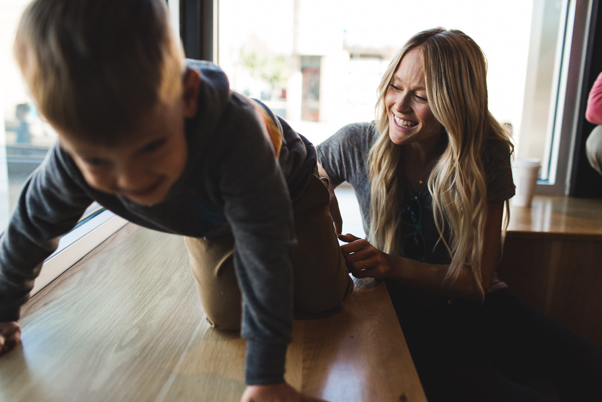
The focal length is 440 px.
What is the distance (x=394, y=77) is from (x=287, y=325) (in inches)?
28.7

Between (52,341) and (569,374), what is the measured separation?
1.13 metres

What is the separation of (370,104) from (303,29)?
1.43ft

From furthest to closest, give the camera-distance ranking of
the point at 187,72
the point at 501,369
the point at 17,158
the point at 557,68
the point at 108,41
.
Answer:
the point at 557,68 → the point at 501,369 → the point at 17,158 → the point at 187,72 → the point at 108,41

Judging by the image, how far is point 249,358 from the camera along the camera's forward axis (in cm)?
58

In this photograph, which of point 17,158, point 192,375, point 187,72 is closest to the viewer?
point 187,72

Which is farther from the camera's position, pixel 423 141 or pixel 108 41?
pixel 423 141

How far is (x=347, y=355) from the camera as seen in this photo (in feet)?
2.58

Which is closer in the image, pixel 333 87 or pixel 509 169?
pixel 509 169

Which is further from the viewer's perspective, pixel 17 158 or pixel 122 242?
pixel 122 242

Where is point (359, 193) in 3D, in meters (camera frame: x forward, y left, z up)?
(1.27, -0.17, 0.02)

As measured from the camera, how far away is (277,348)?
571 millimetres

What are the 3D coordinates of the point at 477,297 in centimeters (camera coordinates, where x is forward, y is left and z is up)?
(113, -46, -25)

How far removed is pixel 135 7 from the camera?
430 millimetres

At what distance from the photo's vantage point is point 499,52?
188cm

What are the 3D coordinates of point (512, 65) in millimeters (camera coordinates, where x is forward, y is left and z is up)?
(1905, -918, 589)

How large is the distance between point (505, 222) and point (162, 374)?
98 cm

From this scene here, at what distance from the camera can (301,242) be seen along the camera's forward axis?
875 millimetres

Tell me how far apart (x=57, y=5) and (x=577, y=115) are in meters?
1.99

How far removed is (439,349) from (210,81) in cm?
84

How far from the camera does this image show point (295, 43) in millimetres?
1905

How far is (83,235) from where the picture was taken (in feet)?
3.95

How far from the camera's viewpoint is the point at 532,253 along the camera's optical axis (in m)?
1.45
